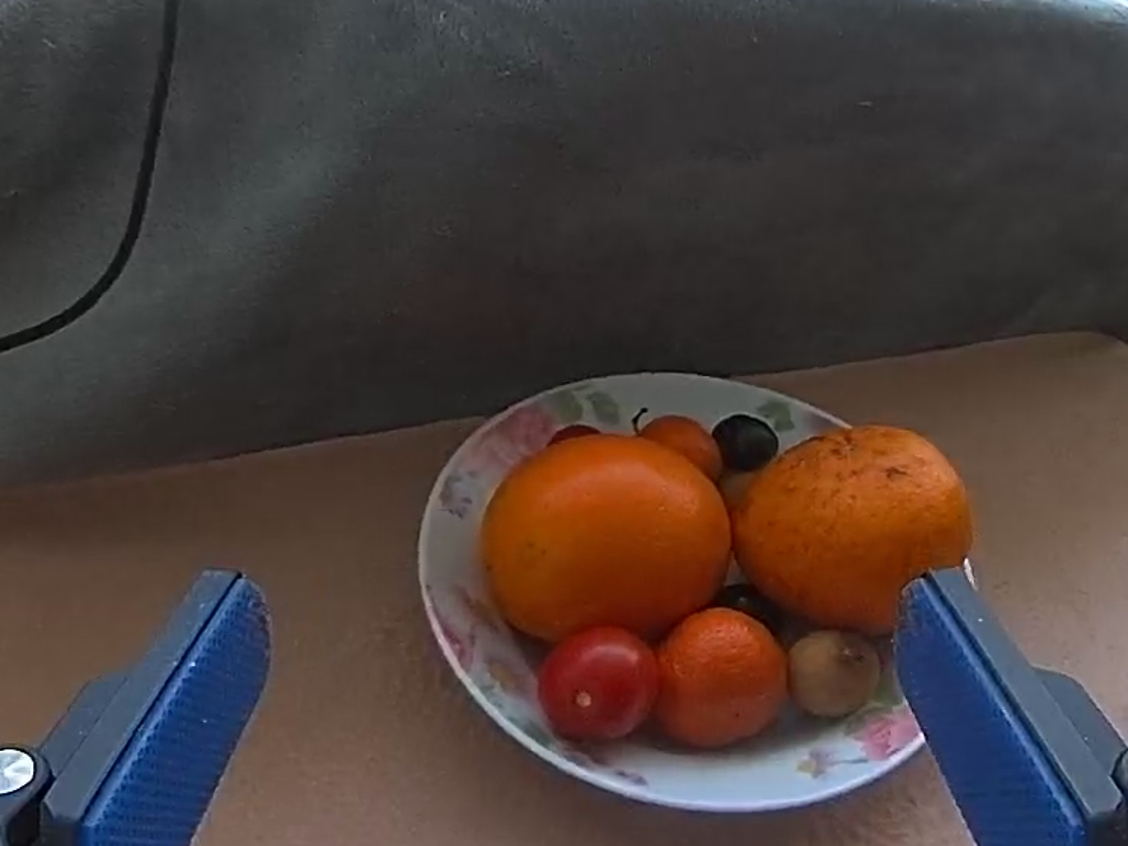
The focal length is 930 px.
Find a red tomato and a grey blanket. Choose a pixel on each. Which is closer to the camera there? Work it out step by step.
Red tomato: at (604, 671), depth ≈ 22.4 cm
Grey blanket: at (469, 159), depth ≈ 26.9 cm
Depths: 22.4 < 26.9
Closer: red tomato
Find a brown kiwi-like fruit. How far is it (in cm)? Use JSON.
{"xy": [830, 671], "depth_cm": 24.2}
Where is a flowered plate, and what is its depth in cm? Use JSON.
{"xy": [806, 760], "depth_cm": 23.1}
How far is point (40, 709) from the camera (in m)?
0.227
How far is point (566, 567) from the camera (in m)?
0.243
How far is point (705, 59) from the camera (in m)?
0.286
